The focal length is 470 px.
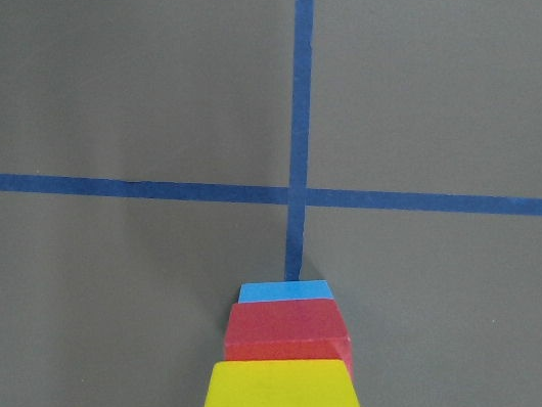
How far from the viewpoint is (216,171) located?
0.271m

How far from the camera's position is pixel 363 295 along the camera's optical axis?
0.281 meters

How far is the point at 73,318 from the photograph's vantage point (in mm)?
281

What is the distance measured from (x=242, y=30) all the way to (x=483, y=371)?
0.245 meters

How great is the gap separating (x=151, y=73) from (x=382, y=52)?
128mm

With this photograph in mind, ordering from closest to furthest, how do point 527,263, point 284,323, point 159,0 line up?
point 284,323 → point 159,0 → point 527,263

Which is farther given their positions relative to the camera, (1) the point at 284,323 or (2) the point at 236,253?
(2) the point at 236,253

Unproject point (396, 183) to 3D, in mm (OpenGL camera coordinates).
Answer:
(71, 11, -273)

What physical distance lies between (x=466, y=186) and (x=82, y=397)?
261mm

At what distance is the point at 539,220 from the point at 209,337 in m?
0.205

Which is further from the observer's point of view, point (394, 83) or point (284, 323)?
point (394, 83)

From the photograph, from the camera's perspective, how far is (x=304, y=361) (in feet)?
0.603

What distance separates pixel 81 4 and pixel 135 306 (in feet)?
0.567

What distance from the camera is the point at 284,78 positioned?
0.265m

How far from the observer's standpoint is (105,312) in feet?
0.920

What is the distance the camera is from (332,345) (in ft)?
0.622

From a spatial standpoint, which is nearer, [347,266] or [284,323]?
[284,323]

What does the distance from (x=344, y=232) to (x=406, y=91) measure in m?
0.086

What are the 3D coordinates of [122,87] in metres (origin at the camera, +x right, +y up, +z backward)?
(-0.083, 0.065, -0.264)

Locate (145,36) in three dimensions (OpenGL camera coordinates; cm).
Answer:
(-6.9, 9.2, -26.1)

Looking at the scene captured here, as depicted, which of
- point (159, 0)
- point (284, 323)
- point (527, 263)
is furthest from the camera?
point (527, 263)

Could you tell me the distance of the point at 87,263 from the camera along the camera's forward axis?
27.6 cm

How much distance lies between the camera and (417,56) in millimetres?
264
